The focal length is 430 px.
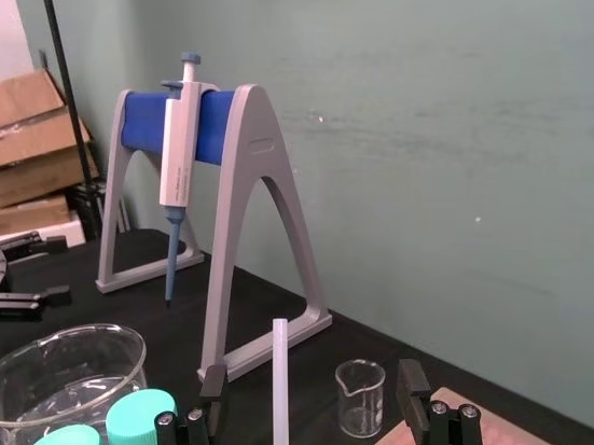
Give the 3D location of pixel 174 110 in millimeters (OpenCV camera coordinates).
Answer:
(-114, -104, 393)

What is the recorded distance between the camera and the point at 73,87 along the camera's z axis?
1.814 meters

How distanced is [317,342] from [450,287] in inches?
12.86

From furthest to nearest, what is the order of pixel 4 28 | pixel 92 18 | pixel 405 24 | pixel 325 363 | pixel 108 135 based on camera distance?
pixel 4 28
pixel 108 135
pixel 92 18
pixel 405 24
pixel 325 363

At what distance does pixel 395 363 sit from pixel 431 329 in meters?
0.354

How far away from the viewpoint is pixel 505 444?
263 mm

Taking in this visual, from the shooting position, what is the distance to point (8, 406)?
0.246m

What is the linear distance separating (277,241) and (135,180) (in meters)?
0.874

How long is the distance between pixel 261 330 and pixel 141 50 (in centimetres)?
109.3

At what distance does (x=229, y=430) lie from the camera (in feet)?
1.151

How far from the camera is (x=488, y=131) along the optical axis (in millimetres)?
587

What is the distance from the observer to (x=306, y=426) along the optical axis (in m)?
0.352

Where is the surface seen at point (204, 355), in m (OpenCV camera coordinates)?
(-0.088, 0.126, 0.401)

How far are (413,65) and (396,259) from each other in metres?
0.326

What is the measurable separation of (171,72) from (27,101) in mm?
769

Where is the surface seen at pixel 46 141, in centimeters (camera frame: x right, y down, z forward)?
(-95.2, -30.8, 158.9)

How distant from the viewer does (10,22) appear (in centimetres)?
214.7

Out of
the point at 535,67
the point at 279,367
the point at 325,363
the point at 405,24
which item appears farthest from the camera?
the point at 405,24

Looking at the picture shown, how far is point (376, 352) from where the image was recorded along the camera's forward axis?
1.447ft

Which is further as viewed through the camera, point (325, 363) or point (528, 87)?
point (528, 87)

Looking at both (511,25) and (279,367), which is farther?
(511,25)

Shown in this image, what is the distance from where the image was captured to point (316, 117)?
817 mm
